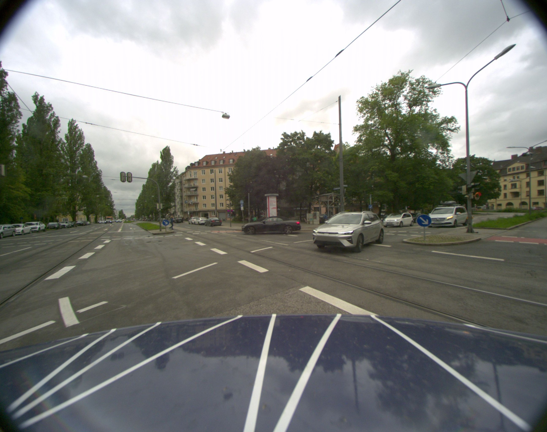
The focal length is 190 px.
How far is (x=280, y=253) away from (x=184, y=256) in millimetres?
3990

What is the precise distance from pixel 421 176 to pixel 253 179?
2604 cm

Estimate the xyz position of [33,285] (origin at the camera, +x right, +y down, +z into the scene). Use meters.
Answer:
(-6.27, 1.74, 4.99)

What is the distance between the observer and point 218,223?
2932 cm

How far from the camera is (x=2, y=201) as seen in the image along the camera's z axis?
3236 centimetres

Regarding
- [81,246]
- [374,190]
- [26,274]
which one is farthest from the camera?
[374,190]

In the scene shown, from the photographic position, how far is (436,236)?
10.5 meters

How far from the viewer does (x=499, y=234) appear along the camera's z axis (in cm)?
1112

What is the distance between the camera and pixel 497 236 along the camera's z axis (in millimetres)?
10501

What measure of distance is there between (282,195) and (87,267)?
22.4m

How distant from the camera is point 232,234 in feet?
54.1

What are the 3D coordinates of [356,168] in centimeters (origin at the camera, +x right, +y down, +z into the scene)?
(1422, -852, 3311)

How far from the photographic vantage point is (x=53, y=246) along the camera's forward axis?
1232cm

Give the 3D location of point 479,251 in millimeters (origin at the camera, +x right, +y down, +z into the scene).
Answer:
(7661, 1252, 7190)

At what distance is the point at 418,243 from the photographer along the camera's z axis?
864cm

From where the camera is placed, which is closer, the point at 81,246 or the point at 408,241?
the point at 408,241

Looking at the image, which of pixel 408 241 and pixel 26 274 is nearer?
pixel 26 274

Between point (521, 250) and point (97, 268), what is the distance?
1529cm

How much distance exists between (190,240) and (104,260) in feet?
17.9

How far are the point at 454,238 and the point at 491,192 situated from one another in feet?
220

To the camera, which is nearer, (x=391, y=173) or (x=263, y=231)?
(x=263, y=231)

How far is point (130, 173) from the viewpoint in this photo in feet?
64.1

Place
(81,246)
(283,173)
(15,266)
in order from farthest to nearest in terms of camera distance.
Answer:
(283,173), (81,246), (15,266)
